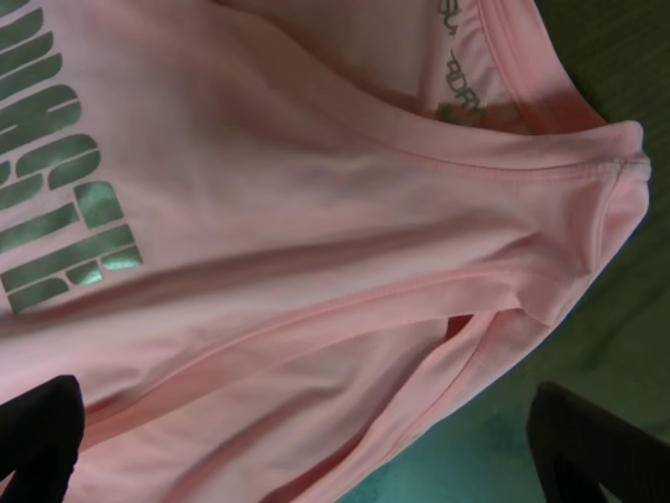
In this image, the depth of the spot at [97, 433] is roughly 7.8 inches.
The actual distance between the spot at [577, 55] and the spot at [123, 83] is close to 7.8 inches.
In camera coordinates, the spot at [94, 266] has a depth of 7.6 inches.
